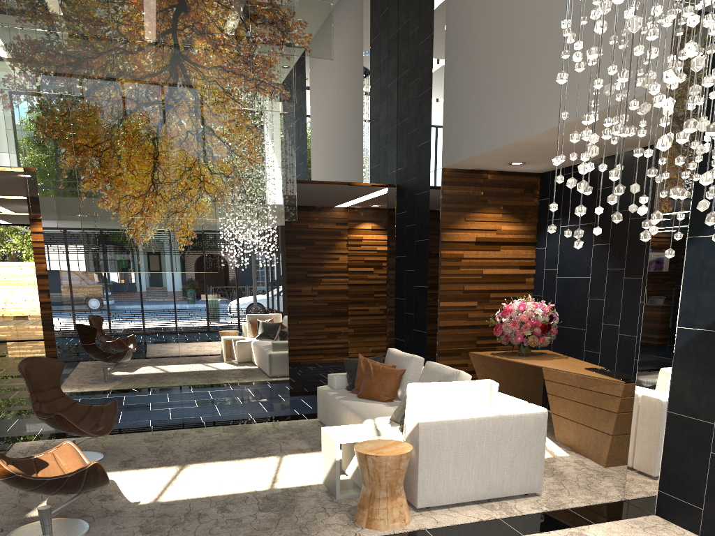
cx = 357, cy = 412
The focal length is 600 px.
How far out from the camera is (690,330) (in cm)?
379

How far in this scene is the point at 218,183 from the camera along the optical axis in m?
6.49

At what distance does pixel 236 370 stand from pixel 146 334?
3.91 ft

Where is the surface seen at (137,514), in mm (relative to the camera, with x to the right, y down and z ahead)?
(-1542, 710, 4214)

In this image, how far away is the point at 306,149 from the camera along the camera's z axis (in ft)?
24.9

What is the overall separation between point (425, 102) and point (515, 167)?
1344 millimetres

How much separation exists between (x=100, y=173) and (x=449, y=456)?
4675 millimetres

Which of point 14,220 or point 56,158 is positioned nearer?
point 56,158

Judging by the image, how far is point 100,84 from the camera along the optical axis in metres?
5.96

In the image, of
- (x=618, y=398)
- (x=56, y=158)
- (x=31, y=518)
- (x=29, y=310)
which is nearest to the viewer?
(x=31, y=518)

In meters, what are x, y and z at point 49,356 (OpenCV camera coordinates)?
(-5.02, -0.91, 9.80)

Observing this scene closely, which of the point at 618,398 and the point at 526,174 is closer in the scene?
the point at 618,398

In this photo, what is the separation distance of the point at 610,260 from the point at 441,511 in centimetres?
360

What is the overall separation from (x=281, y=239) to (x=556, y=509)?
5107mm

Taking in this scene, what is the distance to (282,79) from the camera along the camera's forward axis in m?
6.47

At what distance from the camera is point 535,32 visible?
5.04m

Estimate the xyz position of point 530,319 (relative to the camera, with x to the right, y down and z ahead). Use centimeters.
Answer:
(188, -101, 655)

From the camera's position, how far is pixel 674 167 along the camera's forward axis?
12.5ft

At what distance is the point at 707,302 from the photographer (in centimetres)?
366

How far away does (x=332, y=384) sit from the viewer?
6476 millimetres

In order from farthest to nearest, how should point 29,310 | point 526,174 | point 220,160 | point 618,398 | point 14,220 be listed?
point 29,310
point 14,220
point 526,174
point 220,160
point 618,398

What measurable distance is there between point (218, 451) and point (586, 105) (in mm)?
4212

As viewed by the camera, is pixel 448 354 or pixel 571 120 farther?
pixel 448 354
